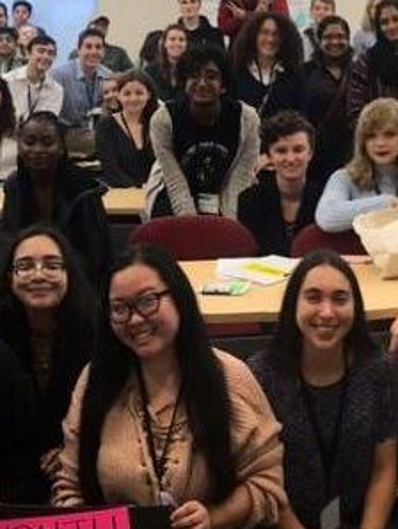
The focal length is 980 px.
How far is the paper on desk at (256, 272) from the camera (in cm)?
329.7
